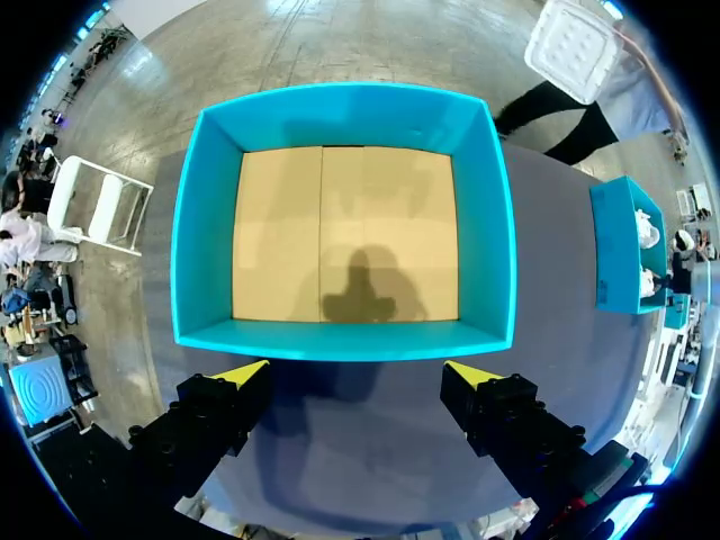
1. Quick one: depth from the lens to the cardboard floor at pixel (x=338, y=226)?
34 centimeters
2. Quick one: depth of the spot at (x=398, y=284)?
34 centimeters
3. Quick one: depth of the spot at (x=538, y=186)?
35 centimeters
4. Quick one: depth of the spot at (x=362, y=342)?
24 centimeters
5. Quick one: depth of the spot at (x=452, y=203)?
34 centimeters
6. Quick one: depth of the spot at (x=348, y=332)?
29 centimeters
